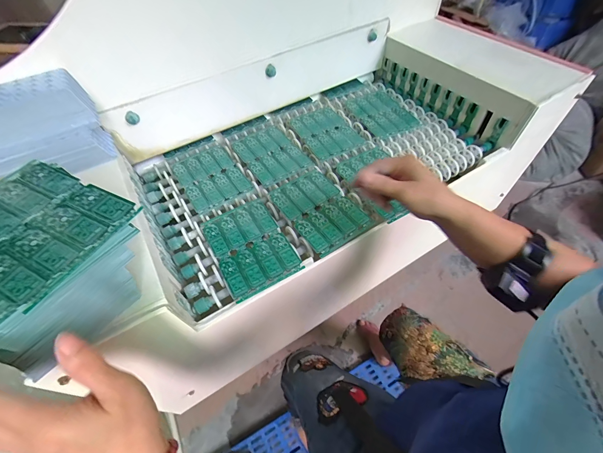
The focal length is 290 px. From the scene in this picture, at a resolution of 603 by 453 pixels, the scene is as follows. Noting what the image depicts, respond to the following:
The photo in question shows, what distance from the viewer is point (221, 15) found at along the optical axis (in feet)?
3.309

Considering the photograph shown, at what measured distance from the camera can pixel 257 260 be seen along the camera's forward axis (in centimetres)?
47.1

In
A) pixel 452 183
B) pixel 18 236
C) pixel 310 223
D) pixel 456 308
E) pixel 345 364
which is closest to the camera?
pixel 18 236

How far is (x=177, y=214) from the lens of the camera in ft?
1.886

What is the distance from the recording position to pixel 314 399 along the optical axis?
59.3 cm

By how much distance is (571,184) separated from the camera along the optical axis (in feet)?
5.516

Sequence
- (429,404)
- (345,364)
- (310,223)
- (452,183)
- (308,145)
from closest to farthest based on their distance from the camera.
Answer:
1. (429,404)
2. (310,223)
3. (452,183)
4. (308,145)
5. (345,364)

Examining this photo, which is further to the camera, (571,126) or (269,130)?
(571,126)

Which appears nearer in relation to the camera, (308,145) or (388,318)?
(308,145)

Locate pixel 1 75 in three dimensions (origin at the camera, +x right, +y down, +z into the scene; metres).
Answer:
(-0.455, -0.229, 0.436)

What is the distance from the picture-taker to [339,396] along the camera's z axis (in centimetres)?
56.6

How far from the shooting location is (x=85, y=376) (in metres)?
0.206

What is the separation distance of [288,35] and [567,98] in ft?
2.772

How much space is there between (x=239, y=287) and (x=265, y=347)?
11.93 inches

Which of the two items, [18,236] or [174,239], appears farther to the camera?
[174,239]

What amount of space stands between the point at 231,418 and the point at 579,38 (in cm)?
282.5

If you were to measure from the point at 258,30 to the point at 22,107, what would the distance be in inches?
33.97

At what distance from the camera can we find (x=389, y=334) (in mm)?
803

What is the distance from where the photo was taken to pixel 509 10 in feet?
5.295

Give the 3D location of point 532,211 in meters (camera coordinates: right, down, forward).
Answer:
(1.308, -0.083, 1.629)

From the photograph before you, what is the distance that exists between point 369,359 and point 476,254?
1.008 metres

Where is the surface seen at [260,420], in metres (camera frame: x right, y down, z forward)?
(-0.165, 0.775, 1.153)

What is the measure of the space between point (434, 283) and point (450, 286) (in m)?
0.069
